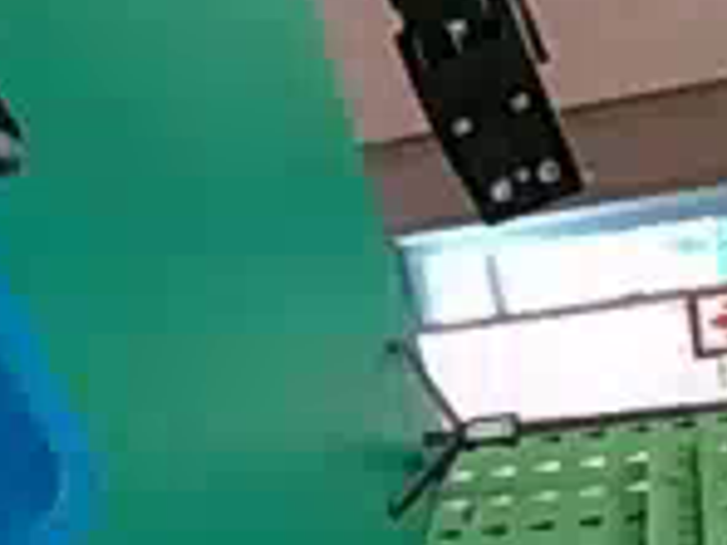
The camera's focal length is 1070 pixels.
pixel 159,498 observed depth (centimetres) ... 63
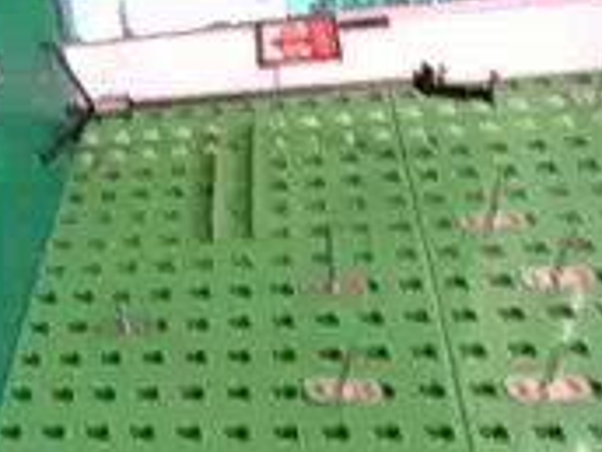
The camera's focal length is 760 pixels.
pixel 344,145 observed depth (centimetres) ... 115
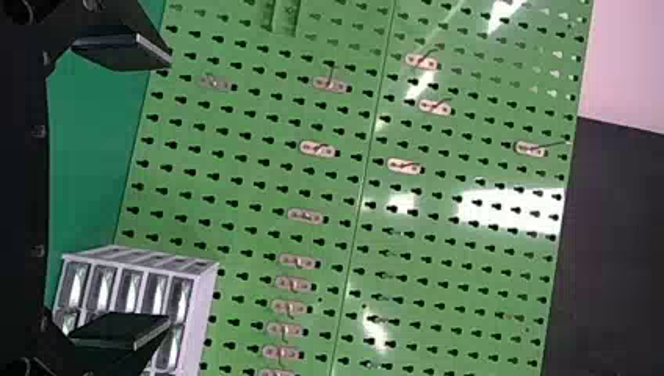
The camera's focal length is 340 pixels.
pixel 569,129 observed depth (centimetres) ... 82
